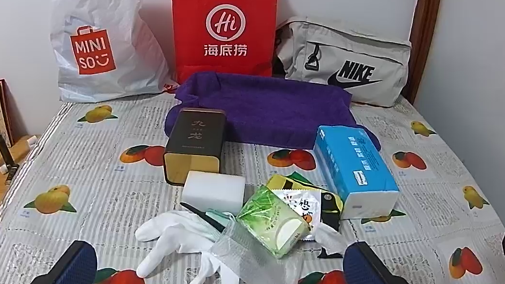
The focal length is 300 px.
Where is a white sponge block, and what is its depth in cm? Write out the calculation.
Pixel: (205, 190)
Endpoints: (184, 188), (243, 196)
Apparent size = √((243 − 184)² + (196 − 188)²) = 60 px
Actual size ≈ 7.9 cm
Depth = focal length × actual size ÷ apparent size = 300 × 7.9 ÷ 60 = 39.5 cm
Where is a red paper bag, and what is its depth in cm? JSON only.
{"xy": [224, 10], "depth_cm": 57.7}
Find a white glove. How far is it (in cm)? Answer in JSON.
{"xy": [181, 232], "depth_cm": 32.6}
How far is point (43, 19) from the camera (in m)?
0.628
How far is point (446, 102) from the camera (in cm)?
67.2
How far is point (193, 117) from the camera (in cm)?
46.4
